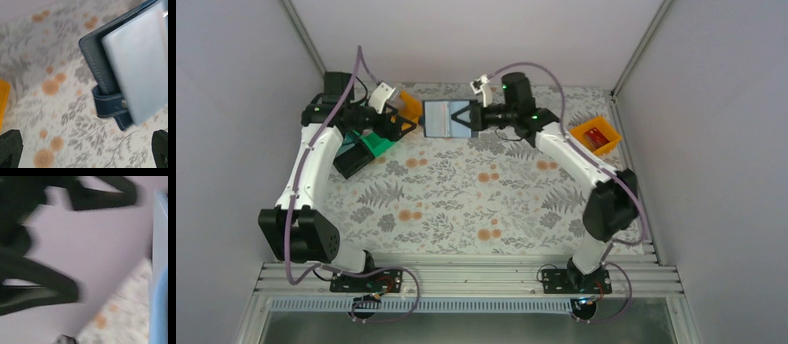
So how far away from us is the point at [78, 268] in this picture? [centimeters] Digits only.
Answer:
69.5
How far does the point at [89, 253] lie from the point of view of this shot? [centimeters] Digits only.
Answer:
68.2
Tell me the distance from the camera to the point at [29, 247]. [centimeters] Digits only.
Answer:
25.8
How far from the camera would you say the point at [109, 282] is? [centimeters] Digits only.
Answer:
72.3
Compared with the point at [3, 196], is the point at [77, 258] farther from the camera? Write 1 for yes and 0 for no.
Answer:
1
Give me the depth of the point at [16, 287]. [centimeters] Digits only.
Answer:
21.4
Distance from the point at [89, 253] to the point at [78, 268]? [centimeters] Digits only.
Answer:
4.2
